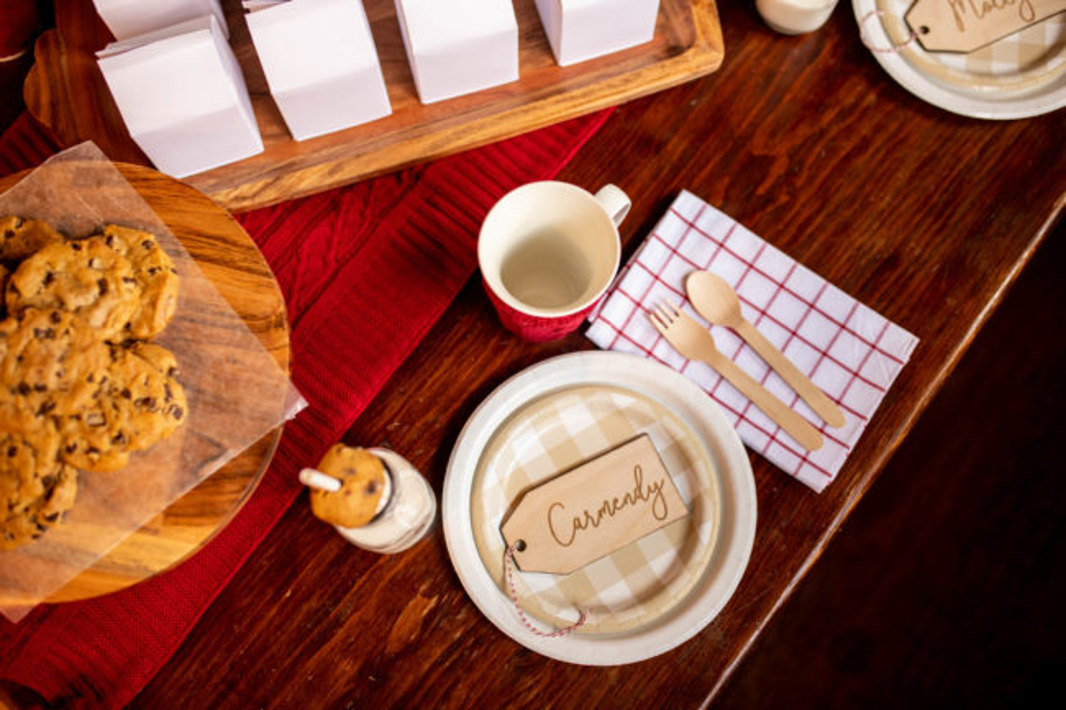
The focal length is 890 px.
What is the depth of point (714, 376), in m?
0.663
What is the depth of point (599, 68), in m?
0.702
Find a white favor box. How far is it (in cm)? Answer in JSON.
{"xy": [182, 97], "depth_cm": 61.2}
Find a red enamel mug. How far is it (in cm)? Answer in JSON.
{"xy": [550, 254], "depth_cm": 64.1}
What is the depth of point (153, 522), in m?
0.563
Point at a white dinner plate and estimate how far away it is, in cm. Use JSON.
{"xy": [727, 492], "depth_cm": 63.7}
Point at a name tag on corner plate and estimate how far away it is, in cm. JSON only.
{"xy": [592, 510], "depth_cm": 63.3}
